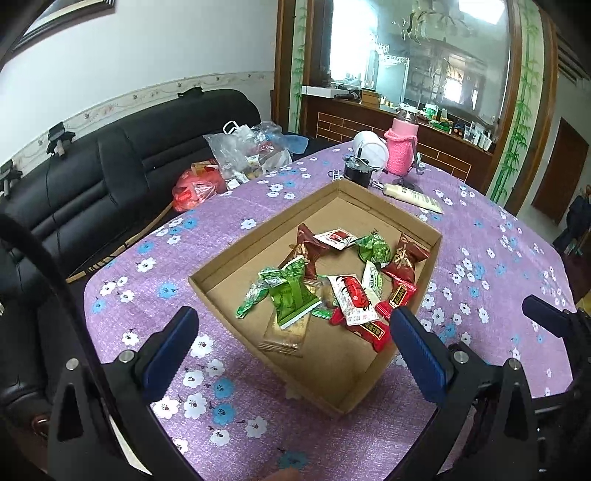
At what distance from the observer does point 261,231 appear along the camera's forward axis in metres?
0.282

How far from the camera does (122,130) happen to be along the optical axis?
2.338 ft

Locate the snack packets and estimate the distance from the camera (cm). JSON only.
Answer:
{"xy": [355, 295], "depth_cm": 20.5}

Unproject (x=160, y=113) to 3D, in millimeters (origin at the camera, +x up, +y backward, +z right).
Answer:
(639, -843, -652)

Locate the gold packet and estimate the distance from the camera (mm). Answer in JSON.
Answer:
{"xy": [284, 332], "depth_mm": 205}

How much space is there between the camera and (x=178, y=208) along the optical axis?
846 mm

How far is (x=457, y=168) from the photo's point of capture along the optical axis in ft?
2.986

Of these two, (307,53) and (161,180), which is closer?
(161,180)

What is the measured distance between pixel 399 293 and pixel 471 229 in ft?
1.015

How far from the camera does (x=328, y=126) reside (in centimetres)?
124.8

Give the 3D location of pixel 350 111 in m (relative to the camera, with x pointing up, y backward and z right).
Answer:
(0.752, -1.103, 0.325)

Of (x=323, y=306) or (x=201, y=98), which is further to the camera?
(x=201, y=98)

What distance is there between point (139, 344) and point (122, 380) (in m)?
0.173

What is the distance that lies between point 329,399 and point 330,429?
0.098 feet

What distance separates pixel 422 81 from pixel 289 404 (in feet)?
13.188

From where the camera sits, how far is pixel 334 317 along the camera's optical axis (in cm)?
21.3

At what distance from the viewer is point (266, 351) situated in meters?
0.200

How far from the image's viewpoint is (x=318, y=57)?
1092mm

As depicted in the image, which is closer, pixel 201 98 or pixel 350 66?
pixel 201 98
